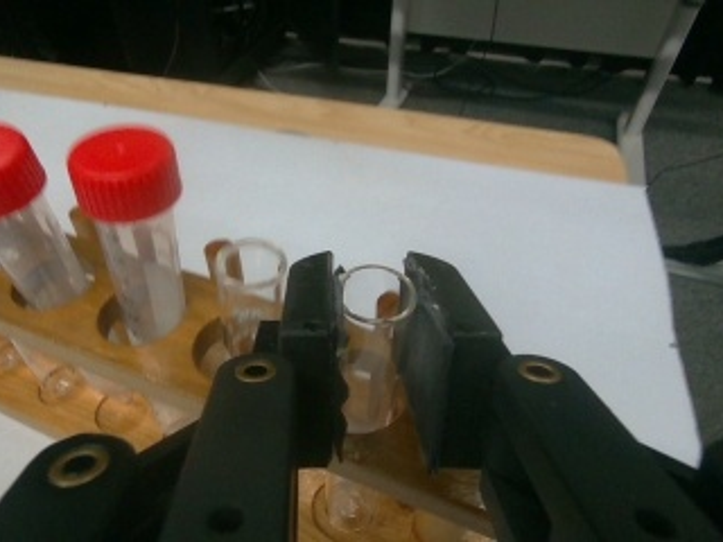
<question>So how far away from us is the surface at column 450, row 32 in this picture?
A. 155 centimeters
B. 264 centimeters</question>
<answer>A. 155 centimeters</answer>
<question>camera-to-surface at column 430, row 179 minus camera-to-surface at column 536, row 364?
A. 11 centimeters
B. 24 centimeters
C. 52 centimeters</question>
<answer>B. 24 centimeters</answer>
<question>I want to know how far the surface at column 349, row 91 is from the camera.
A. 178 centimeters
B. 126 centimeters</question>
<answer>A. 178 centimeters</answer>
